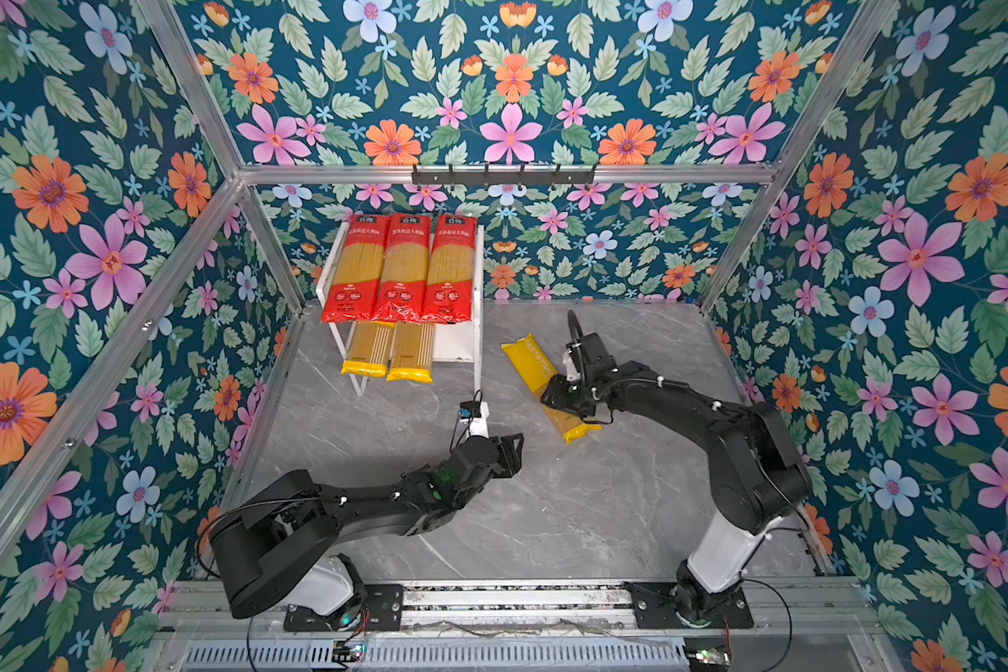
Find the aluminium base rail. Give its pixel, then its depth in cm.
(201, 626), 74.6 cm
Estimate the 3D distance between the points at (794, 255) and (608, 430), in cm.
55.4
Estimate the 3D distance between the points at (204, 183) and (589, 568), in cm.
108.0
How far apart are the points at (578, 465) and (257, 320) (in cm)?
85.8
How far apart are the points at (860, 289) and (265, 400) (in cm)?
129.3
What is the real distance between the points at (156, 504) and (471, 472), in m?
0.576
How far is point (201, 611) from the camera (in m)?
0.773
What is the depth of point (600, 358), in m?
0.760
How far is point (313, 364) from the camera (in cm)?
110.5
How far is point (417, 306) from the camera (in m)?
0.739
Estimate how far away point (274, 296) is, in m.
1.171
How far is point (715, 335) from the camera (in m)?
1.214
